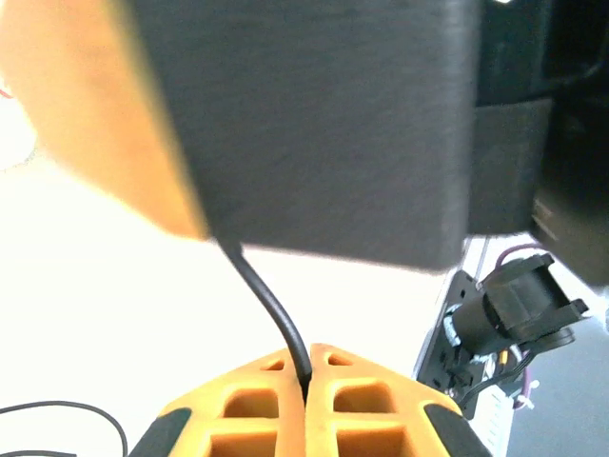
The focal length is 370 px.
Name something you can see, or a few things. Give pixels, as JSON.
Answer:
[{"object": "thin black cable", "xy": [273, 307]}]

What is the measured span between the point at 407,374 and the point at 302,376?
0.37m

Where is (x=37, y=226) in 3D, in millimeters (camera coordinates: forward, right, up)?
(317, -227, 0)

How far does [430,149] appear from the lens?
0.04 meters

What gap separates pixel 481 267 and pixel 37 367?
553mm

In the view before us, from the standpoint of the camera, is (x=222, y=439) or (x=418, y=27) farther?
(x=222, y=439)

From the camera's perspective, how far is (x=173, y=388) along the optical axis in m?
0.29

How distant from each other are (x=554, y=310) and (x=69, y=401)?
404 mm

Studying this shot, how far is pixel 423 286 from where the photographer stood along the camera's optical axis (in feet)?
1.59

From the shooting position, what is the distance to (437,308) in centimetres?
47.0

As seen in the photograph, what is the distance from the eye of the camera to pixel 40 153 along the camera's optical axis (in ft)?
1.17

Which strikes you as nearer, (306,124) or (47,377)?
(306,124)

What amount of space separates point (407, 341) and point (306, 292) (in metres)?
0.13

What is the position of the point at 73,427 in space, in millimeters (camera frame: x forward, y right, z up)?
(252, -156, -139)

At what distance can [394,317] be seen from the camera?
0.43m

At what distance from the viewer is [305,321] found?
0.38m

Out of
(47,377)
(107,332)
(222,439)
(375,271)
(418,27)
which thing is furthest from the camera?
(375,271)

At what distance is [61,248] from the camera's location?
1.034 feet
